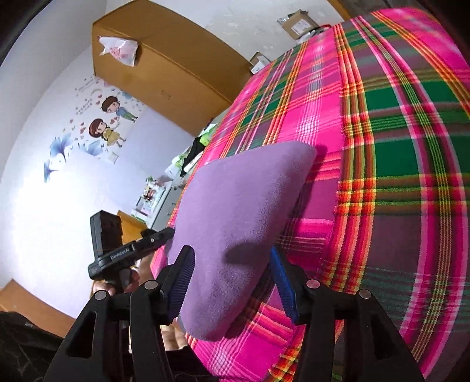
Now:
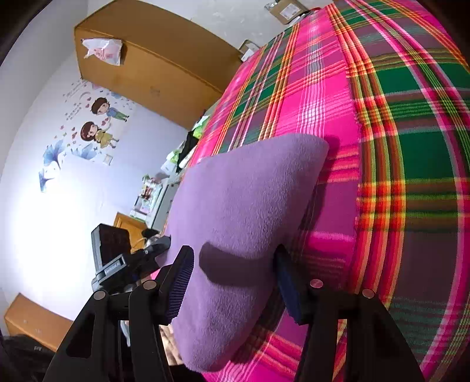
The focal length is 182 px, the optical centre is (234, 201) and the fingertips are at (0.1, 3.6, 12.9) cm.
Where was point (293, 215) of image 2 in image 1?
[286, 208]
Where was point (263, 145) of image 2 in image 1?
[265, 151]
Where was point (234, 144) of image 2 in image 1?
[240, 149]
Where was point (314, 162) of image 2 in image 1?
[306, 165]
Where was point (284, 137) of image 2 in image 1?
[284, 145]
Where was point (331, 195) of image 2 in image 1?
[316, 190]
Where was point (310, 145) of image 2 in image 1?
[303, 152]
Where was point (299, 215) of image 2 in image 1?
[291, 206]
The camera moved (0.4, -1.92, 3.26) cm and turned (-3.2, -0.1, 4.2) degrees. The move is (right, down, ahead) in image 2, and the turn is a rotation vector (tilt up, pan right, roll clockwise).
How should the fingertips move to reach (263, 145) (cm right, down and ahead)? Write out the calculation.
Same point in image 1: (265, 151)
Lens distortion: small
With the camera's turn undone = (265, 151) rotated by (3.2, 0.1, -4.2) degrees = (262, 138)
Shift in y = 138 − 145 = -7 px, too small to triangulate
Depth by eye ≈ 14.2 cm
Right of the camera ≈ 2.3 cm
Down from the camera ≈ -4.6 cm
From the fingertips = (right, down, depth) − fingertips = (2.3, -4.6, 14.2) − (0.1, 3.6, 12.9) = (2.2, -8.2, 1.3) cm
If I closed now, would that point be between the fingertips? no
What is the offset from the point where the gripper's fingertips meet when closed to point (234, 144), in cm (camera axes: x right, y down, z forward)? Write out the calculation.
Same point in image 1: (240, 149)
Lens distortion: small
With the camera's turn undone = (240, 149) rotated by (3.2, 0.1, -4.2) degrees = (236, 138)
Shift in y = 138 − 144 = -6 px, too small to triangulate
Depth by eye ≈ 27.9 cm
Right of the camera ≈ 0.0 cm
Down from the camera ≈ -9.2 cm
From the fingertips = (right, down, depth) − fingertips = (0.0, -9.2, 27.9) − (0.1, 3.6, 12.9) = (-0.1, -12.8, 15.0) cm
If I closed now, would that point be between the fingertips? no
